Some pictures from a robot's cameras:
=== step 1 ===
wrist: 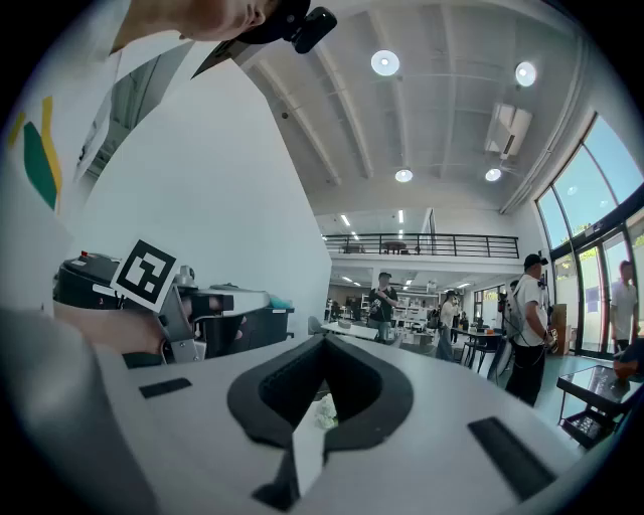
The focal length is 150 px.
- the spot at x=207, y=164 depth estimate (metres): 1.0
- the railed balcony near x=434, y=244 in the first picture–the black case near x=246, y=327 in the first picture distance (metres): 5.7
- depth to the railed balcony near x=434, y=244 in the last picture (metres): 4.5
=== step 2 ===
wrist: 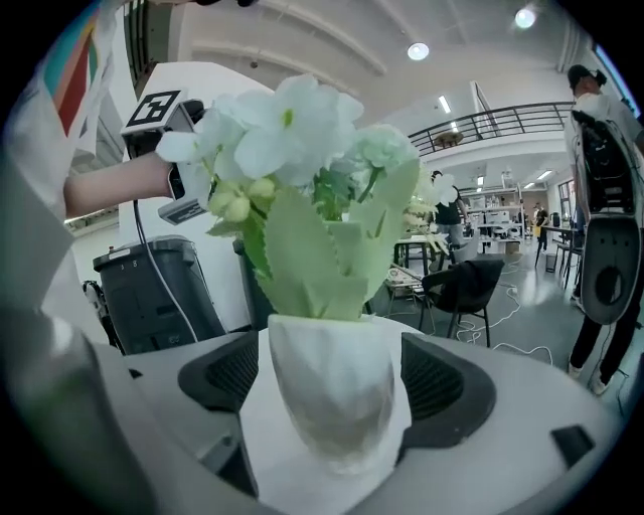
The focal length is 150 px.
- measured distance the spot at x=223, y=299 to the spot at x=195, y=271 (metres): 0.6
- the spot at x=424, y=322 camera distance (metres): 1.1
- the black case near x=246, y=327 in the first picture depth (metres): 0.8
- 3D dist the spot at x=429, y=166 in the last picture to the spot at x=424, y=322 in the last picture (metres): 4.3
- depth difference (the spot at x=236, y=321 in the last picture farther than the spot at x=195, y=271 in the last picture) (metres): 0.6
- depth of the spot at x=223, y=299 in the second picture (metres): 1.3
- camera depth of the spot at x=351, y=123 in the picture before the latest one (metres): 3.6
